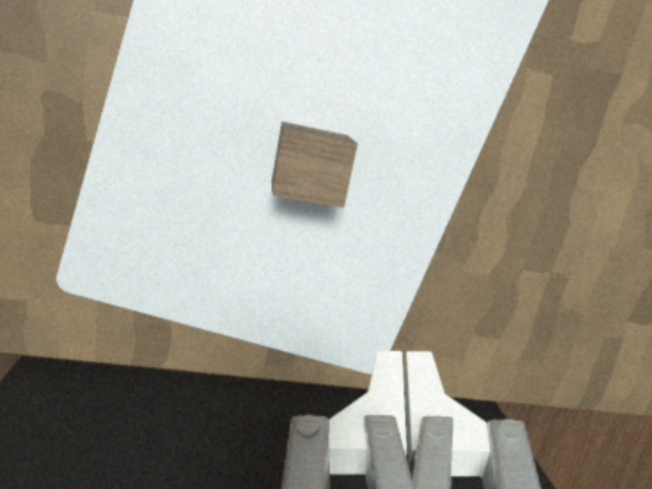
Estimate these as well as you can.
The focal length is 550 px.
- distance from camera to the block at pixel [312, 164]: 0.348 m
- camera depth of point [34, 158]: 0.374 m
- point [449, 273] distance from lens: 0.431 m
- point [137, 64] depth: 0.362 m
